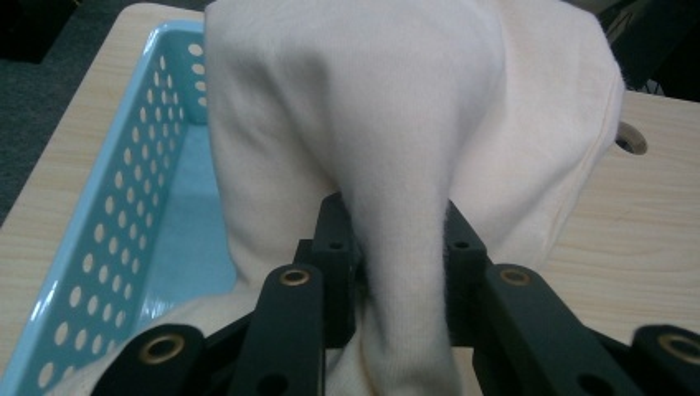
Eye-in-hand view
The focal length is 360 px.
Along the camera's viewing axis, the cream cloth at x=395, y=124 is 8.5 cm out.
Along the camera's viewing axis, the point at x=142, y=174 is 21.0 cm out.
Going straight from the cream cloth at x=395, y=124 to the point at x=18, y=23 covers 158.7 cm.
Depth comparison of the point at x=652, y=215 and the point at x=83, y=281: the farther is the point at x=652, y=215.
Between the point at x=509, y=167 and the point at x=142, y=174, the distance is 19.8 cm.
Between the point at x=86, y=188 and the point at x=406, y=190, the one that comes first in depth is the point at x=406, y=190.
